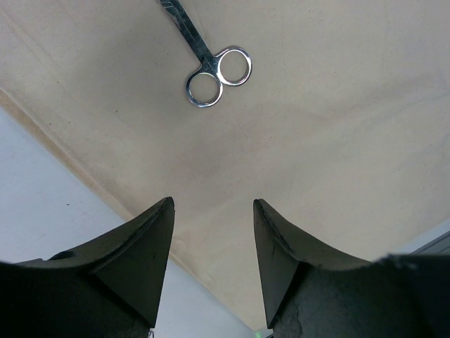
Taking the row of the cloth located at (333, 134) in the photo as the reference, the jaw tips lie below it.
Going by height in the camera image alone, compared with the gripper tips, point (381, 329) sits lower.
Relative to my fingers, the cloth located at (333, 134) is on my right.
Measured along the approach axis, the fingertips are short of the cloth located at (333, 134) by 10.7 cm.
